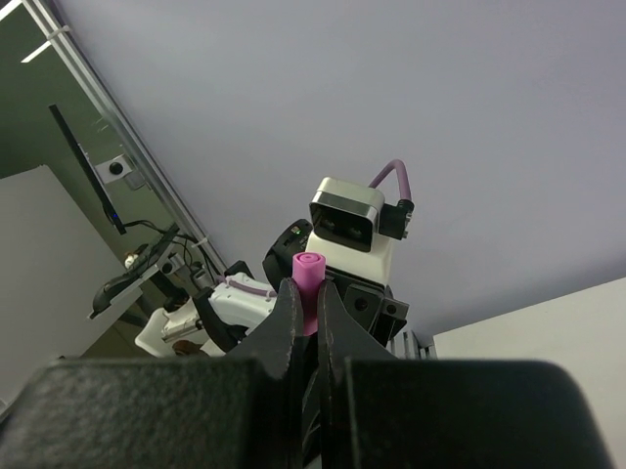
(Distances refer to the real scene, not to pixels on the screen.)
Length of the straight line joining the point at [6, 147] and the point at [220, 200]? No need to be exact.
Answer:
~2280 mm.
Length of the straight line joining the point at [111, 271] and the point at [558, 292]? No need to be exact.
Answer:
~2444 mm.
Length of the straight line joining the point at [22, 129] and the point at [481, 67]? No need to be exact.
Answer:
~2559 mm.
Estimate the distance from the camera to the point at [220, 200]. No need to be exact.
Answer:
~747 mm.
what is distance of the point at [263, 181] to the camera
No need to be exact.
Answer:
~716 mm.
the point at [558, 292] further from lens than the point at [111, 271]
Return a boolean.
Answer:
False
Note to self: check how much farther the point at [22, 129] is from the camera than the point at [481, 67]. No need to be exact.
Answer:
~1605 mm.
